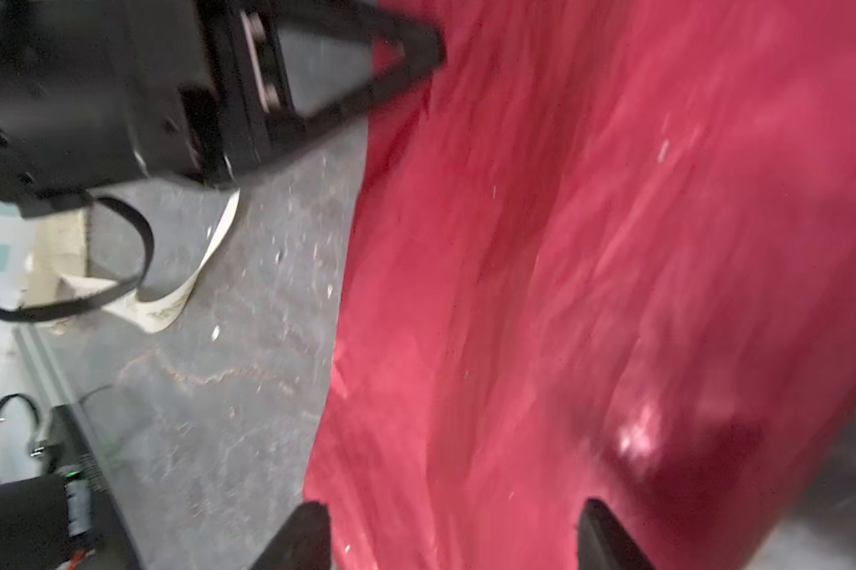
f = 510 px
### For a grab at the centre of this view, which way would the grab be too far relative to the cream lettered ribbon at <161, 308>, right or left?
right

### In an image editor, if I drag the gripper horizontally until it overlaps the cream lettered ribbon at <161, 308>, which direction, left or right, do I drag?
left

